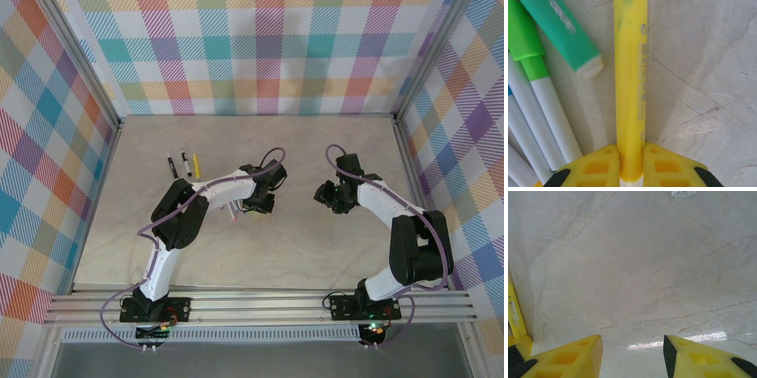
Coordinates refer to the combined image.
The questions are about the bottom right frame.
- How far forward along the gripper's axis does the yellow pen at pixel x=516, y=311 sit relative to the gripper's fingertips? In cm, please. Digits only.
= 10.4
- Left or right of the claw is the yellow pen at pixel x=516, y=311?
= left
